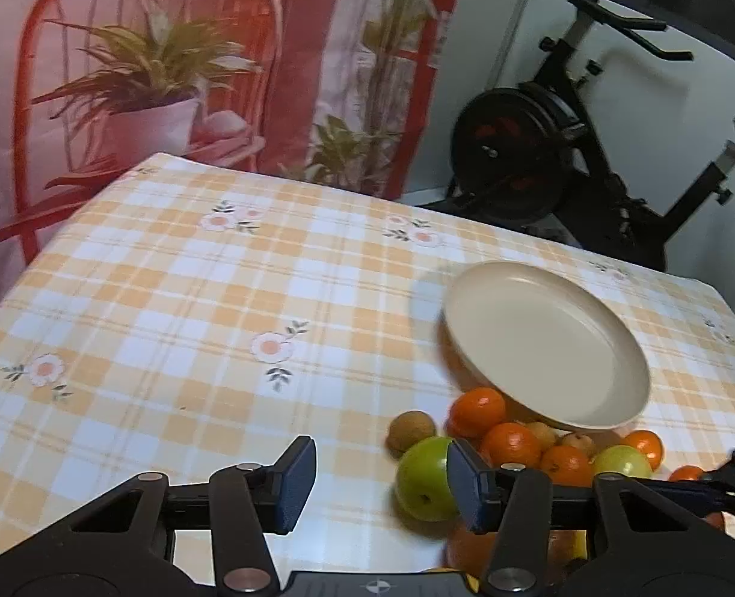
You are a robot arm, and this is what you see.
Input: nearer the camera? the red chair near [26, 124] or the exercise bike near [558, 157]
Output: the red chair
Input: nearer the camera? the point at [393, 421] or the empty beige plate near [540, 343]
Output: the point at [393, 421]
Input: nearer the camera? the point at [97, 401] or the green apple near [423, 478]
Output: the green apple near [423, 478]
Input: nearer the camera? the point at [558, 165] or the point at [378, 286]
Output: the point at [378, 286]
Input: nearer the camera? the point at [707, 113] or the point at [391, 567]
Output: the point at [391, 567]
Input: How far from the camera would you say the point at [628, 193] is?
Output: 52.9 in
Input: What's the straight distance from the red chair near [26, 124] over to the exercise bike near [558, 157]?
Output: 52.2 in
